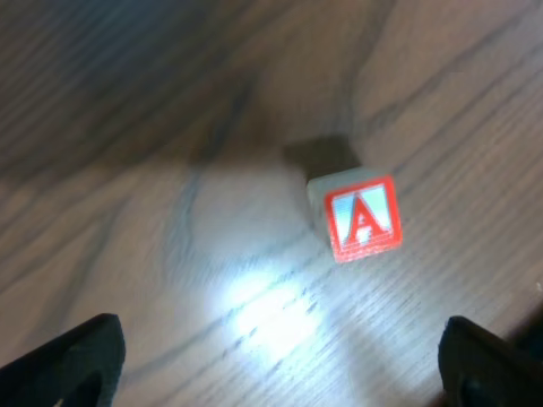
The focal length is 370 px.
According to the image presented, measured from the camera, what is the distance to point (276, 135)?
6.55 inches

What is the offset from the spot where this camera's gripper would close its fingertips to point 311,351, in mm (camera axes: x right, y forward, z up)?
(20, 95, -43)

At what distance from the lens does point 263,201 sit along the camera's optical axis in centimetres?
17.2

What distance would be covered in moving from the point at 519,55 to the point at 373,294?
13.7 cm

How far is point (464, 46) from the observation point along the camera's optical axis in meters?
0.17

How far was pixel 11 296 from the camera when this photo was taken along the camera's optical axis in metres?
0.17

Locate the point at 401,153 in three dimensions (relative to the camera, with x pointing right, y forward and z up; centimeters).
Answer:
(6.2, 17.6, 2.4)

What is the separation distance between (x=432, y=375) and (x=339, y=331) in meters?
0.06

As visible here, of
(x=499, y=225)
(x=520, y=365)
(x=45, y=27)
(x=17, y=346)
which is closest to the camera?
(x=520, y=365)

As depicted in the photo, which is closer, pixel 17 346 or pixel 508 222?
pixel 17 346

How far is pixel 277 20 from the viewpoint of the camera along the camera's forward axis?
0.16 metres

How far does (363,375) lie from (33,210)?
18.2cm

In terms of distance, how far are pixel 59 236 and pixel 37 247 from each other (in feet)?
0.03

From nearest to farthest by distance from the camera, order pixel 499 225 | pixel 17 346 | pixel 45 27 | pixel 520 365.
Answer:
pixel 520 365, pixel 45 27, pixel 17 346, pixel 499 225

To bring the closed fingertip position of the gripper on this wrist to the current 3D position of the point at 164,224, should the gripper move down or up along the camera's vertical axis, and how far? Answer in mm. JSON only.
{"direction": "up", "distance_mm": 24}

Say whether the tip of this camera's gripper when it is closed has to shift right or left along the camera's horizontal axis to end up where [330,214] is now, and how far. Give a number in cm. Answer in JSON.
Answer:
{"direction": "right", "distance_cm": 2.2}

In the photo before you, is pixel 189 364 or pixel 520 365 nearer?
pixel 520 365

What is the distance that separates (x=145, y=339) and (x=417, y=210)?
14.8 cm

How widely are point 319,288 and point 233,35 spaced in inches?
4.88

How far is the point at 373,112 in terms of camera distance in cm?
17.0

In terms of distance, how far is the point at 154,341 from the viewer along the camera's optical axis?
17.8 centimetres

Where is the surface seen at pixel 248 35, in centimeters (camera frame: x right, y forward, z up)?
(-1.0, 15.7, 7.2)

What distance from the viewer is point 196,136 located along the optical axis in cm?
16.2

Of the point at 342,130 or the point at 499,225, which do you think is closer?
the point at 342,130

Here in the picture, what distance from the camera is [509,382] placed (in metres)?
0.07

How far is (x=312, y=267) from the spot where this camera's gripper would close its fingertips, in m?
0.09

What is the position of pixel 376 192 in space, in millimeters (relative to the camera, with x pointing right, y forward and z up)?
(41, 144, 4)
